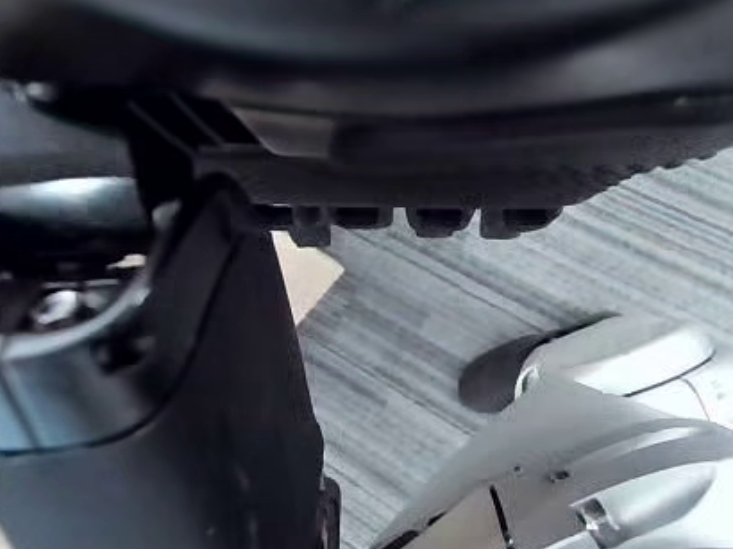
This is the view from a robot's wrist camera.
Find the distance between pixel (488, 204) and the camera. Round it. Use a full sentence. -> Pixel (488, 204) has a depth from the camera of 8 cm.
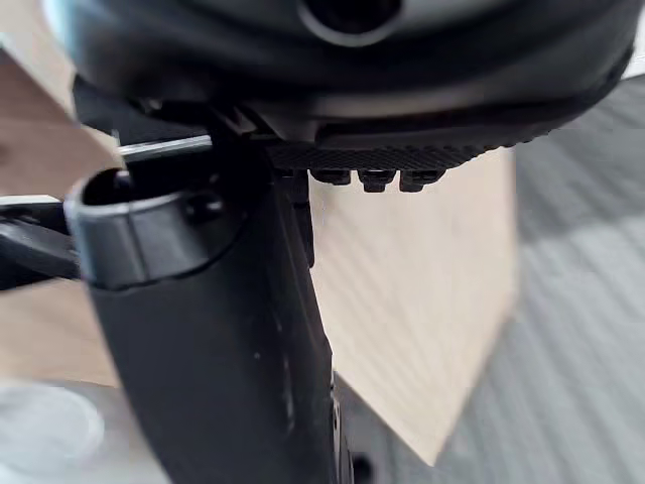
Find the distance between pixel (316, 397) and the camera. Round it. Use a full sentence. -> Pixel (316, 397) has a depth from the camera of 7 cm.
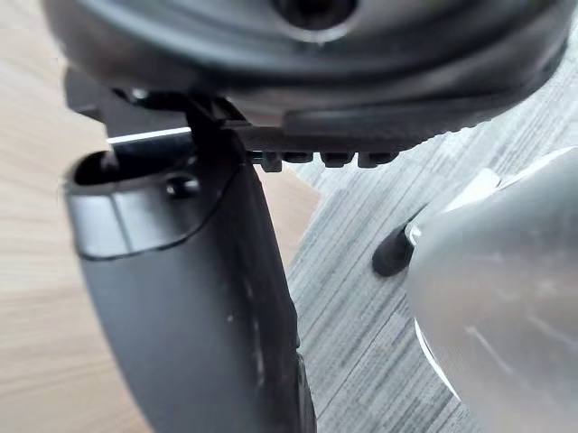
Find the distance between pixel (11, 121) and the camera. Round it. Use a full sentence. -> Pixel (11, 121) has a depth from the camera of 14 cm.
